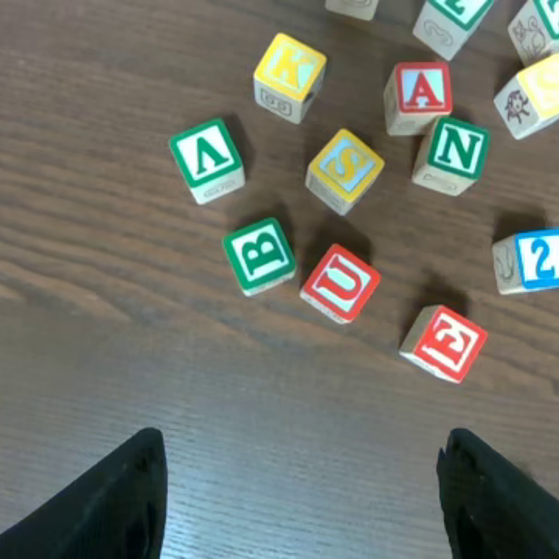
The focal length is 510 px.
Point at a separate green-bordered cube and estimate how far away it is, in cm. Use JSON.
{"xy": [207, 156], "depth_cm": 26.1}
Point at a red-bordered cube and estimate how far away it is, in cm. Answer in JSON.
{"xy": [345, 280], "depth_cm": 25.7}
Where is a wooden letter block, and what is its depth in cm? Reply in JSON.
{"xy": [289, 75], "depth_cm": 26.8}
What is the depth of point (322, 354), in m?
0.283
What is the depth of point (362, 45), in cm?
30.5
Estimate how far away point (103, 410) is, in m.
0.273
